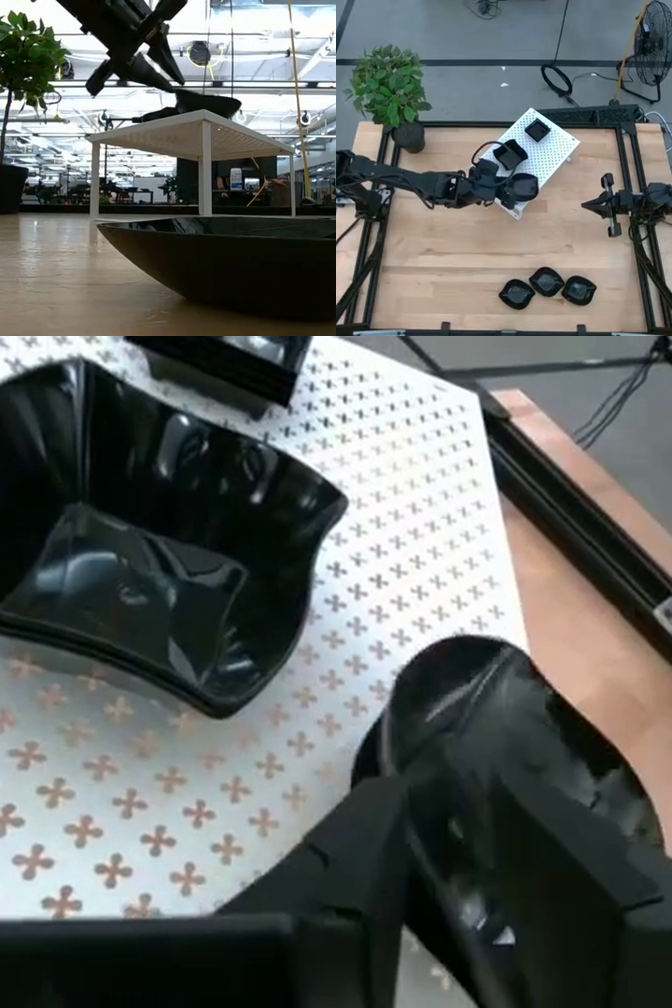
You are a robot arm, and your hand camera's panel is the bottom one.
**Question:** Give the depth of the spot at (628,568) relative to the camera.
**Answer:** about 51.4 centimeters

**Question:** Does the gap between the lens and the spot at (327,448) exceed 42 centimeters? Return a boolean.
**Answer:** false

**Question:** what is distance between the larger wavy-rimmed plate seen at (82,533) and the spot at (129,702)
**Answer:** about 5.3 centimeters

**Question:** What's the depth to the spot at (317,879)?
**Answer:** about 6.5 centimeters

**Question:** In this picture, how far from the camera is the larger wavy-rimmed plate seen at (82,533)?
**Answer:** about 17.7 centimeters

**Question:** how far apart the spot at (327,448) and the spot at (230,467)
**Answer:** about 8.9 centimeters

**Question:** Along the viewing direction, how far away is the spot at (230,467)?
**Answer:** about 17.8 centimeters

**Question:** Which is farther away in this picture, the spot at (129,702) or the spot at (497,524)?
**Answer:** the spot at (497,524)

